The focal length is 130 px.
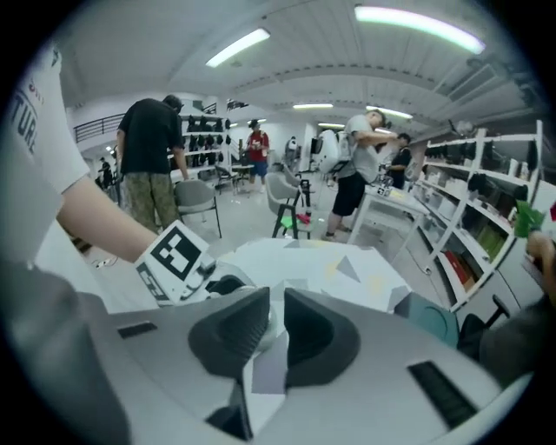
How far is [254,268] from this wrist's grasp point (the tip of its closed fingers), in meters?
0.26

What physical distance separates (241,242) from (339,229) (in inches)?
54.92

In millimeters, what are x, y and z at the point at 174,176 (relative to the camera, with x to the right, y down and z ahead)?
(-1338, -570, 1312)

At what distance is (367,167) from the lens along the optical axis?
3.460 feet

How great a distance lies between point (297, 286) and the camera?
0.990 feet

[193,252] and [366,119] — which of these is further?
[366,119]

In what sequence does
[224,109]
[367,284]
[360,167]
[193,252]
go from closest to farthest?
1. [193,252]
2. [367,284]
3. [360,167]
4. [224,109]

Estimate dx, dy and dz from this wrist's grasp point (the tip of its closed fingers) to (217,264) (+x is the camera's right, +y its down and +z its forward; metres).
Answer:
(-0.100, 0.018, 0.095)

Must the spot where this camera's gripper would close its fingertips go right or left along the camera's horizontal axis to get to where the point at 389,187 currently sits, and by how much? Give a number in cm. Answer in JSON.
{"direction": "right", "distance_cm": 87.9}

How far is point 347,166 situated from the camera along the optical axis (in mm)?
1110

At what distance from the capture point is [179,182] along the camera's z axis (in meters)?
0.93

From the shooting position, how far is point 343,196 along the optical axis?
1285mm

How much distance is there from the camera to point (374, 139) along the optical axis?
872 mm

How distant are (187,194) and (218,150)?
91.57 inches

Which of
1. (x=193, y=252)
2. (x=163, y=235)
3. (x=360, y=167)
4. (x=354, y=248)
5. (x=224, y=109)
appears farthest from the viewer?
(x=224, y=109)

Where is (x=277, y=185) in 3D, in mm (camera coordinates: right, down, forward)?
(-35, -367, 1268)

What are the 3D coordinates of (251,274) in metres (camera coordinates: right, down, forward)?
(-0.079, 0.139, 0.329)

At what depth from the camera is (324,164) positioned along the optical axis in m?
1.13

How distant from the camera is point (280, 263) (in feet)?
1.19

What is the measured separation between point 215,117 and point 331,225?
10.506 ft

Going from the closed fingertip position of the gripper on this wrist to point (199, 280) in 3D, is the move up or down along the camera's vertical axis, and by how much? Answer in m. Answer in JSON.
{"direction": "down", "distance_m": 0.026}

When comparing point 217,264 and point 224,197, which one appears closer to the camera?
point 217,264

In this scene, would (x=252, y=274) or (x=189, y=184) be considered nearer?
(x=252, y=274)

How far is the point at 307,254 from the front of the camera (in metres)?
0.40

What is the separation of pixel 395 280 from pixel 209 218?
2.21 metres

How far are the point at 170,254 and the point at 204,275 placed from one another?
0.06m

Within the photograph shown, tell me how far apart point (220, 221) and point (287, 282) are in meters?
1.84
